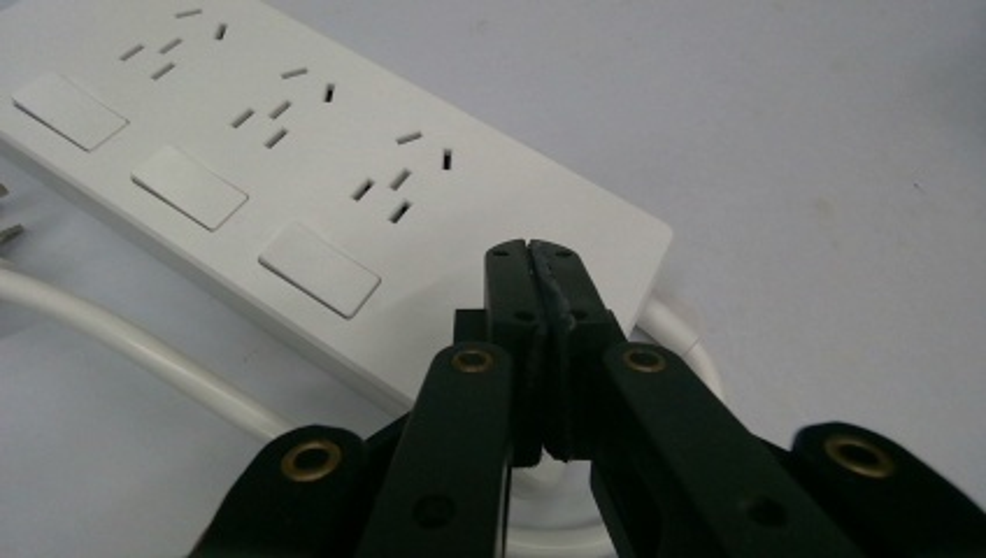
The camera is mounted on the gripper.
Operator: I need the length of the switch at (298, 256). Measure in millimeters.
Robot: ~28 millimeters
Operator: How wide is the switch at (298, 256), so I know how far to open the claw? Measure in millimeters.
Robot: ~13 millimeters
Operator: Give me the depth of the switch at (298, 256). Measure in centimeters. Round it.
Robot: ~13 centimeters
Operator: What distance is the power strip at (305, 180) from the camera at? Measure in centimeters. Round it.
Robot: ~14 centimeters
